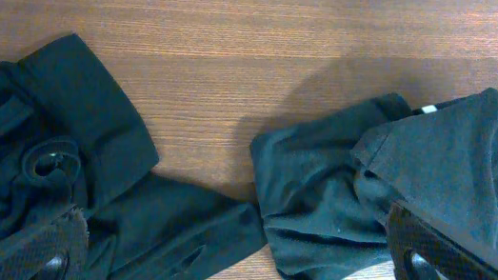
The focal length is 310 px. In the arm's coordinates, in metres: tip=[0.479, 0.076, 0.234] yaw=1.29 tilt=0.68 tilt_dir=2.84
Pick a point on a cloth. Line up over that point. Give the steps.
Cloth: at (450, 159)
Where the gripper would land: (234, 190)
Gap right in the picture ≈ 0.178 m
Gap up in the picture ≈ 0.028 m
Picture right, in the arm's axes = (cos(yaw), sin(yaw)) = (cos(1.29), sin(1.29)) = (0.277, 0.961)
Picture up, in the arm's axes = (-sin(yaw), cos(yaw)) = (-0.961, 0.277)
Move = gap right × picture right + gap up × picture up = 0.178 × (0.277, 0.961) + 0.028 × (-0.961, 0.277) = (0.022, 0.179) m
New position = tip + move = (0.479, 0.076) + (0.022, 0.179) = (0.501, 0.255) m
Distance to move = √(0.022² + 0.179²) = 0.180 m
Lined up already (within 0.02 m)? 0.180 ≥ 0.02, so no
